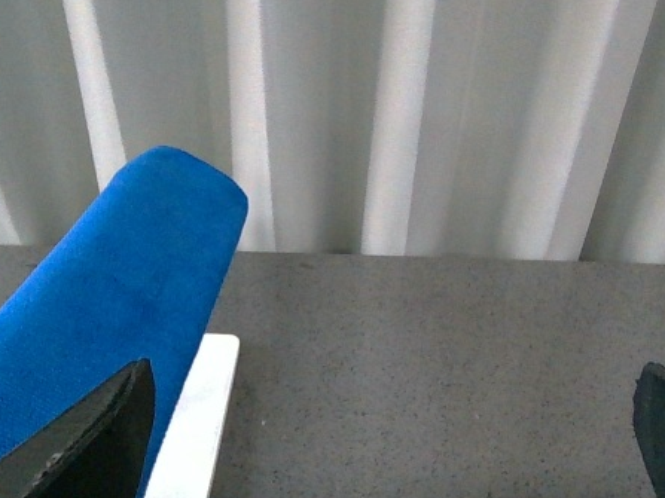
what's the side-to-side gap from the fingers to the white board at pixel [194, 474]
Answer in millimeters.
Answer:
About 103 mm left.
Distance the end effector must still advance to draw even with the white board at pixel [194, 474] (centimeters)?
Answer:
Approx. 19.5 cm.
